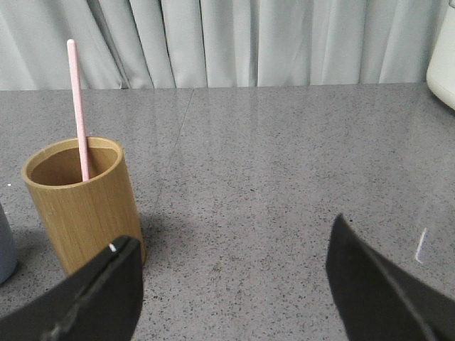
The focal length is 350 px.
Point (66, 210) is 10.8 centimeters above the work surface.
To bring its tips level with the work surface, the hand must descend 19.9 centimeters.
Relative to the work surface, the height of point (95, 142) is 12.6 centimeters.
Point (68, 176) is 9.5 centimeters above the work surface.
